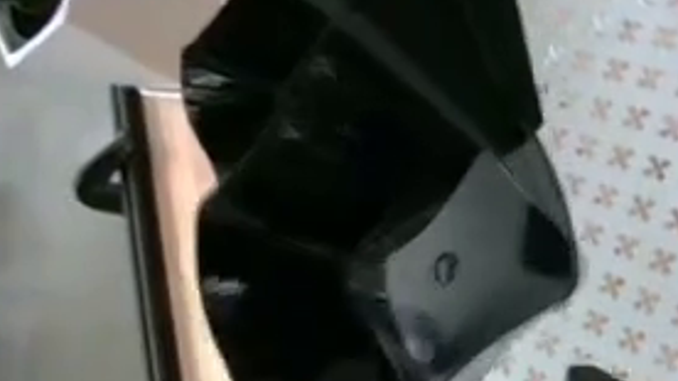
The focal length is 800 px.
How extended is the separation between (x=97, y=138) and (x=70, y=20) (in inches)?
79.28

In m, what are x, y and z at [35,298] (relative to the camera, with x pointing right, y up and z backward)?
(-0.953, -0.347, -2.573)

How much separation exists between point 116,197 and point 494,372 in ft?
1.658

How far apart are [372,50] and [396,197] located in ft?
0.117

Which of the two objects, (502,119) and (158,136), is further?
(158,136)

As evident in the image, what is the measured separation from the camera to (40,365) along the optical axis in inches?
98.16

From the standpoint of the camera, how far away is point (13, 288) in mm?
2697

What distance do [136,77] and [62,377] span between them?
2.008 m

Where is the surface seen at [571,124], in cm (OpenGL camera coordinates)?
(6.7, 1.9, -22.8)

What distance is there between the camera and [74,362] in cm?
235.2

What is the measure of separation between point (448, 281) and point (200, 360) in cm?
46.0

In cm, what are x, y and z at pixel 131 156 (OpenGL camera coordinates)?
(-16.6, 2.6, -66.3)

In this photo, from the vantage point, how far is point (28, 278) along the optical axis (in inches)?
103.73

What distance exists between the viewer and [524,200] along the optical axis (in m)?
0.146

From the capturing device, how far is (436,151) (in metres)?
0.152

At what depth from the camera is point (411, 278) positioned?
0.151m

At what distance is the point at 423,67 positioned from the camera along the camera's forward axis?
131 mm

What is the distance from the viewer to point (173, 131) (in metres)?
0.653

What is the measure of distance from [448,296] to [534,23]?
0.400 ft
